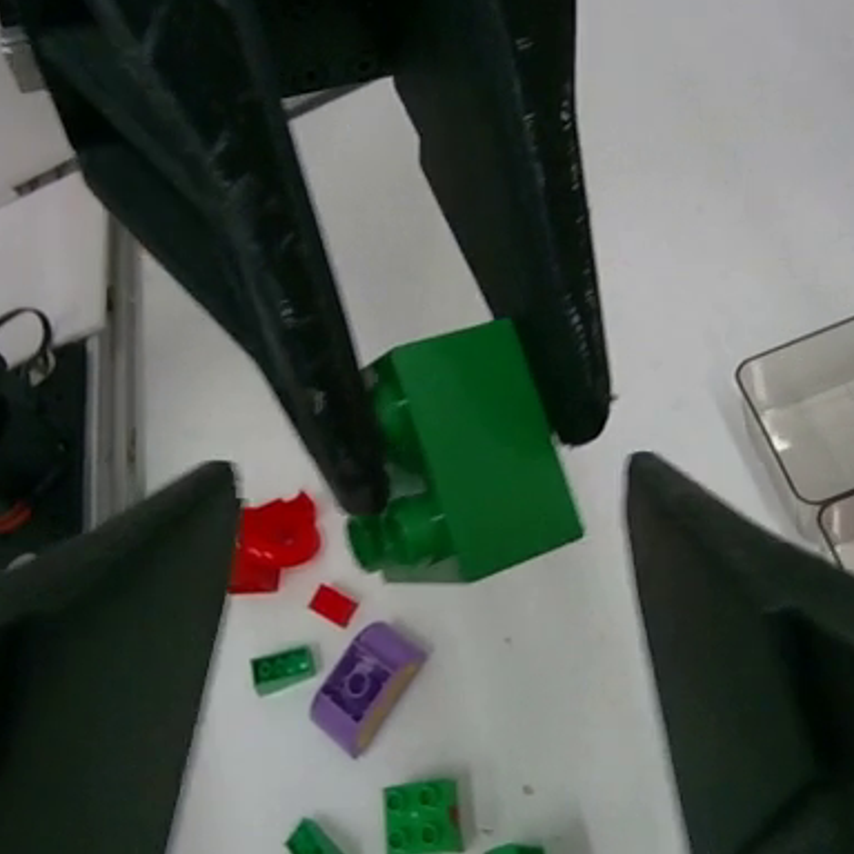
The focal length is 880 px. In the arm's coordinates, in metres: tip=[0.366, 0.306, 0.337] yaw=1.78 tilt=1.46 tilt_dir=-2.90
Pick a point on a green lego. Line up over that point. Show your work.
Green lego: pixel (481, 505)
Where the gripper would land: (431, 475)
Offset right in the picture ≈ 0.016 m
Offset up in the picture ≈ -0.019 m
Picture right, in the arm's axes = (cos(yaw), sin(yaw)) = (cos(1.78), sin(1.78)) = (-0.208, 0.978)
Picture up, in the arm's axes = (-sin(yaw), cos(yaw)) = (-0.978, -0.208)
Move = offset right · picture right + offset up · picture up = 0.016 · (-0.208, 0.978) + (-0.019) · (-0.978, -0.208) = (0.015, 0.020) m
New position = tip + move = (0.366, 0.306) + (0.015, 0.020) = (0.381, 0.326) m
Length of the move = √(0.015² + 0.020²) = 0.025 m
Already lined up (within 0.02 m)? 0.025 ≥ 0.02, so no
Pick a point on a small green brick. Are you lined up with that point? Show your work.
Small green brick: pixel (283, 668)
Where the gripper would land: (431, 475)
Offset right in the picture ≈ -0.194 m
Offset up in the picture ≈ 0.059 m, ignoring height (the point only appears below the landing spot because of the viewpoint)
Picture right, in the arm's axes = (cos(yaw), sin(yaw)) = (cos(1.78), sin(1.78)) = (-0.208, 0.978)
Picture up, in the arm's axes = (-sin(yaw), cos(yaw)) = (-0.978, -0.208)
Move = offset right · picture right + offset up · picture up = -0.194 · (-0.208, 0.978) + 0.059 · (-0.978, -0.208) = (-0.017, -0.202) m
New position = tip + move = (0.366, 0.306) + (-0.017, -0.202) = (0.349, 0.104) m
Length of the move = √((-0.017)² + (-0.202)²) = 0.203 m
Lined up (within 0.02 m)? 0.203 ≥ 0.02, so no
